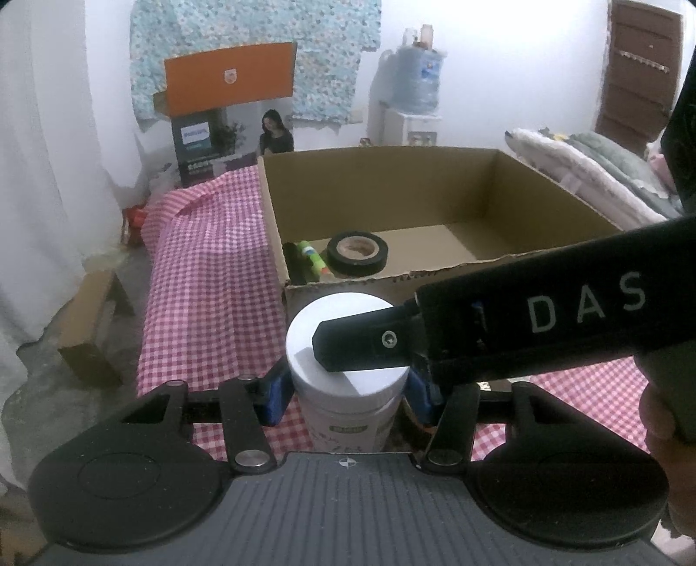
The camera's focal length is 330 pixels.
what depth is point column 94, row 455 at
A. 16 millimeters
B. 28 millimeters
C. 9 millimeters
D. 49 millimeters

D

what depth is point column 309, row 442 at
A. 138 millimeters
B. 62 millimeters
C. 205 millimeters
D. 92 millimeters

C

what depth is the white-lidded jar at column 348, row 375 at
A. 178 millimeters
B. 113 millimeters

B

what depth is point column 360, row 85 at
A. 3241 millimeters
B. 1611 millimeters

B

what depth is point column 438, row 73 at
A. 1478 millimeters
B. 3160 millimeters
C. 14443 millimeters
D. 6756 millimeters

A

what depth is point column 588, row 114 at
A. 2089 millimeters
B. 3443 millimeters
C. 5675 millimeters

A

